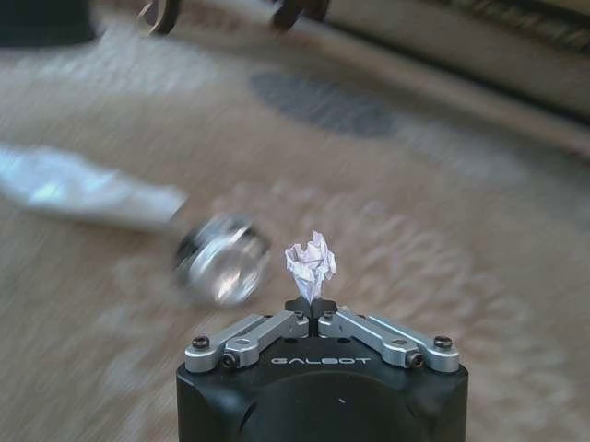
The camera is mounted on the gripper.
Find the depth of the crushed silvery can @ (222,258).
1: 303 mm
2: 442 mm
1: 303 mm
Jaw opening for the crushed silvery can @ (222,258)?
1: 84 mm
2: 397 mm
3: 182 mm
1: 84 mm
